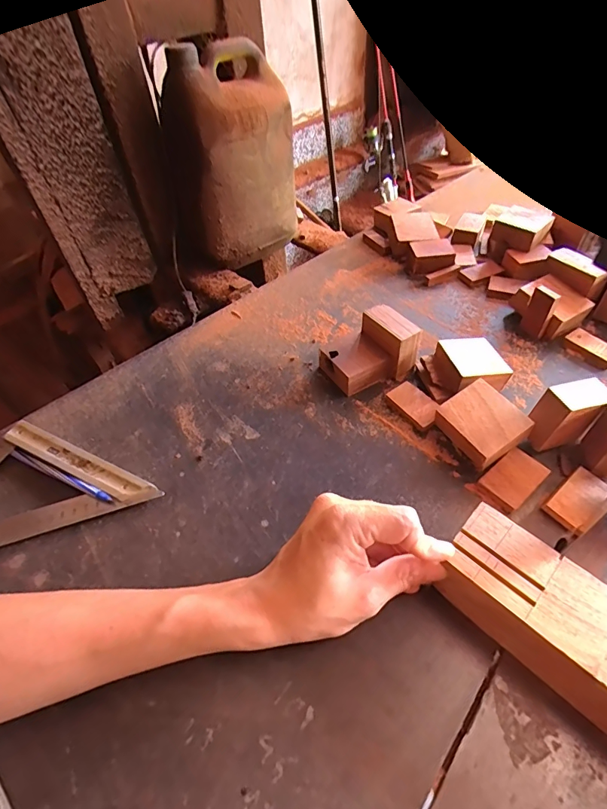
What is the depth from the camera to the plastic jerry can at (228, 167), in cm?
65.7
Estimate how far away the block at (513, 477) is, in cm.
36.6
